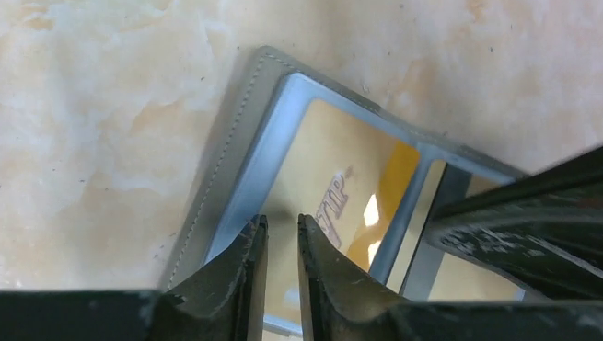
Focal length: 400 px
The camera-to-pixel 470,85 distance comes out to 0.193 m.
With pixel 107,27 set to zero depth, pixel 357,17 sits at 0.034 m.
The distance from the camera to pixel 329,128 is 0.155 m.
